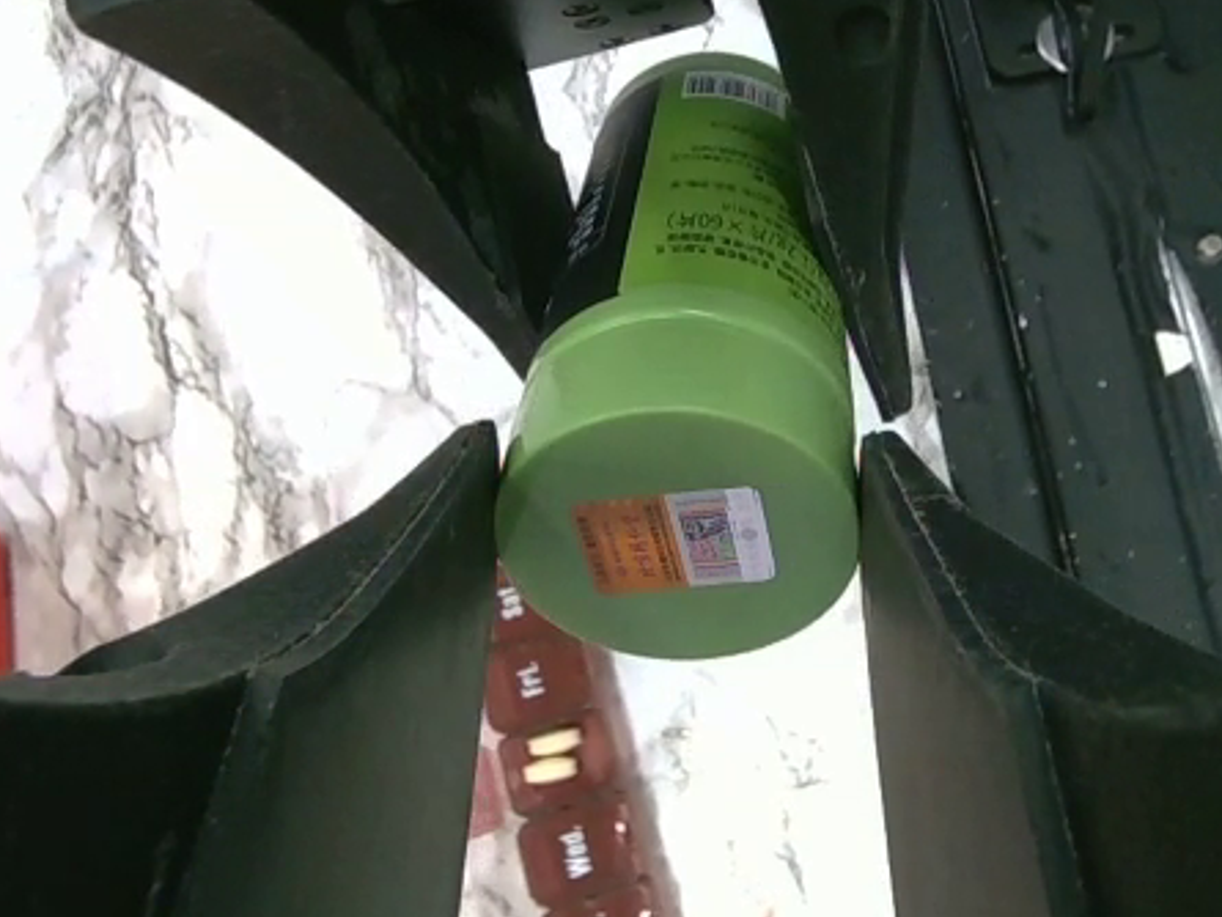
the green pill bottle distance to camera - 5.5 inches
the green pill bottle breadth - 1.7 inches
